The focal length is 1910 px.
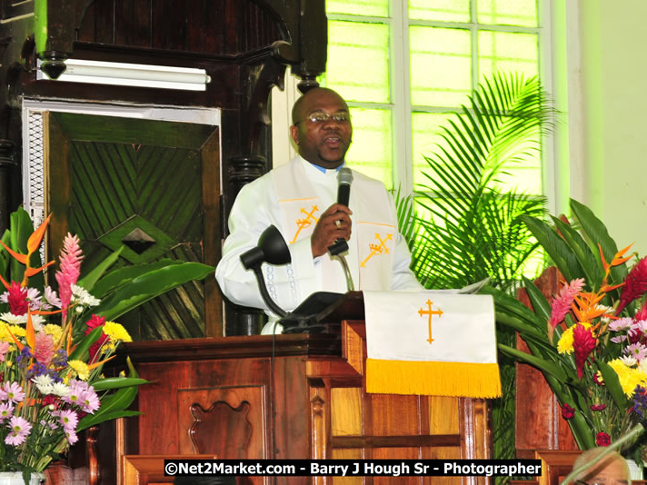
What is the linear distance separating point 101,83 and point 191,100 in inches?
22.0

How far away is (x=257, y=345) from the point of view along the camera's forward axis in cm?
676

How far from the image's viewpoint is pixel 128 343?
7194 millimetres

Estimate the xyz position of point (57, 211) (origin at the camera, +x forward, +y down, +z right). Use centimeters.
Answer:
(904, -15, -125)

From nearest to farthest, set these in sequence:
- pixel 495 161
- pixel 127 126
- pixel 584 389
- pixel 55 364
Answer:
pixel 55 364 < pixel 584 389 < pixel 127 126 < pixel 495 161

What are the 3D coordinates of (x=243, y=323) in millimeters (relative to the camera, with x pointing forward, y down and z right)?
(9790, 416, -407)

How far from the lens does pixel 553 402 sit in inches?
338

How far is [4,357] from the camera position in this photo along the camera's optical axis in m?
6.30

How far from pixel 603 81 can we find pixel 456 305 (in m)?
5.74

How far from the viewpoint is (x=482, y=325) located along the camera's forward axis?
685 centimetres

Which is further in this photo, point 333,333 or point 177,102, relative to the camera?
point 177,102

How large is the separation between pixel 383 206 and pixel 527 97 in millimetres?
3296

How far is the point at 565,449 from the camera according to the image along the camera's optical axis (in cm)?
850

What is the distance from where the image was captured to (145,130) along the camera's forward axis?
9642mm

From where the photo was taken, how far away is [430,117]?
489 inches

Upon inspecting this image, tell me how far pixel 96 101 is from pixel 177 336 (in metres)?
1.25

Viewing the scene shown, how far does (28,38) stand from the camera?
8.56 metres

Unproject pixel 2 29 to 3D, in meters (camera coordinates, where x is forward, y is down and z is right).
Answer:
(9.23, -1.03, -1.55)

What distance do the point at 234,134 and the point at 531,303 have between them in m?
2.22

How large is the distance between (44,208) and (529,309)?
7.72ft

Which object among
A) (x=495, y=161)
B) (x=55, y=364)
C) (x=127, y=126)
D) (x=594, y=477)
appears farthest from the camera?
(x=495, y=161)

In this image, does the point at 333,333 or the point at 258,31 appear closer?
the point at 333,333

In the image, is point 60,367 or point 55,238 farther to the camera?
point 55,238
